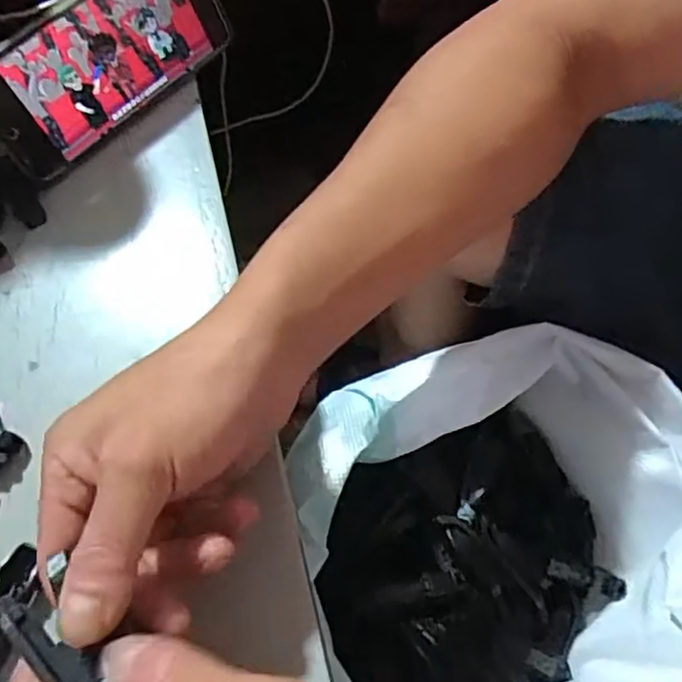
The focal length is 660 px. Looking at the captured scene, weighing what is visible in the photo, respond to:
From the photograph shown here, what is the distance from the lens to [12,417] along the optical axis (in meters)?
0.34

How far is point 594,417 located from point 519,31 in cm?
29.5

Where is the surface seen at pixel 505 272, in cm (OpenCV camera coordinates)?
(10.7, -4.5, 43.0)

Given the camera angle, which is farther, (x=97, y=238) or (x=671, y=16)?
(x=97, y=238)

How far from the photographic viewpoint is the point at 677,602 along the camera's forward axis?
421 mm

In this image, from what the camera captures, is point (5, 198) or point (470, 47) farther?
point (5, 198)

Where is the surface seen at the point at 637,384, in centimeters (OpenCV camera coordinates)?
(20.0, 2.9, 45.2)

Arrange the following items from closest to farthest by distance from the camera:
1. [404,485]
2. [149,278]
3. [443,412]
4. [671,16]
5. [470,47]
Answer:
[671,16], [470,47], [149,278], [443,412], [404,485]

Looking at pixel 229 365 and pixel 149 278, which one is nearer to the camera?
pixel 229 365

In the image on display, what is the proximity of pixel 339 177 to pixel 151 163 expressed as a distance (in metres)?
0.15

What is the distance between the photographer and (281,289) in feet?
0.91

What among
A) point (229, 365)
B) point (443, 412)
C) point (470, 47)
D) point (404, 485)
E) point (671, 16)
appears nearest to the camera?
point (229, 365)

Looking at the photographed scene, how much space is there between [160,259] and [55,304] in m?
0.06

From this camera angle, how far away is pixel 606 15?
1.011ft

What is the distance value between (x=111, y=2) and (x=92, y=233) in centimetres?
13.2

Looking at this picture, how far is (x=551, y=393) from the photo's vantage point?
0.52m

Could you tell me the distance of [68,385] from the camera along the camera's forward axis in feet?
1.14

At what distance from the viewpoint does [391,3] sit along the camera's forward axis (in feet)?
1.62

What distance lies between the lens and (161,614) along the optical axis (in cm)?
24.8

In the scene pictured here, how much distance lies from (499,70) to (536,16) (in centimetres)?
3.9

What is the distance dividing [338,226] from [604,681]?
30.8 centimetres

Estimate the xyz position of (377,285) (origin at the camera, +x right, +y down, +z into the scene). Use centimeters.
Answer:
(1.7, -2.7, 31.3)

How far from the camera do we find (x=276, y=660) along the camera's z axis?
11.31 inches
